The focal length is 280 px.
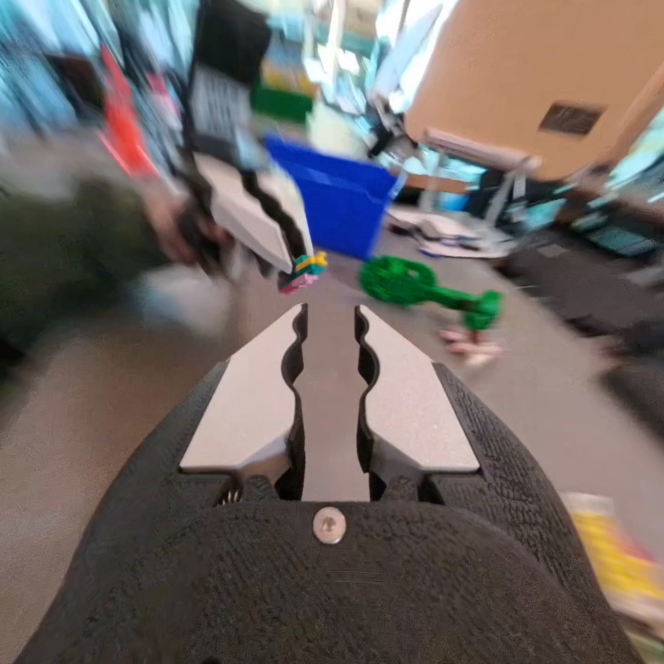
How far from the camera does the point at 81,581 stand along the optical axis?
0.05m

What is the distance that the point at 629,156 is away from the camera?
6.948 feet

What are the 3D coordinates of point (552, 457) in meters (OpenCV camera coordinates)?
(0.179, 0.101, 0.226)

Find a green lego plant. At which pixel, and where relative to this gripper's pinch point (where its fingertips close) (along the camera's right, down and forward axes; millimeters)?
[413, 283], offset (98, -44, 182)

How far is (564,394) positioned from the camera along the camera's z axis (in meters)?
0.28

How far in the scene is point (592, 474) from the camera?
0.22 metres

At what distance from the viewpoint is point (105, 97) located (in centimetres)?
314.3

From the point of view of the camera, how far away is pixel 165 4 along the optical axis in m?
3.25

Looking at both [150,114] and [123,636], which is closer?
[123,636]

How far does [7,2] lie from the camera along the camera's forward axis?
2.75m

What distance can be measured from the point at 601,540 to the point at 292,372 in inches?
8.61

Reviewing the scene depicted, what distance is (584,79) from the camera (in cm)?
40.5

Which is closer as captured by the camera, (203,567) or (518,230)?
(203,567)

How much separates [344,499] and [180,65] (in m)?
5.31

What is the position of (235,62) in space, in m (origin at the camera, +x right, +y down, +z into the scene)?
(-0.065, -0.182, 0.189)

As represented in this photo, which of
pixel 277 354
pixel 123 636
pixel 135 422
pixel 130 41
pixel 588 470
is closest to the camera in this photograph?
pixel 123 636

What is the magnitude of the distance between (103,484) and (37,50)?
4.90m

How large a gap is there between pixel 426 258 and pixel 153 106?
174.51 inches

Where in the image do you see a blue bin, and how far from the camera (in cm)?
[334, 201], 39.7 cm
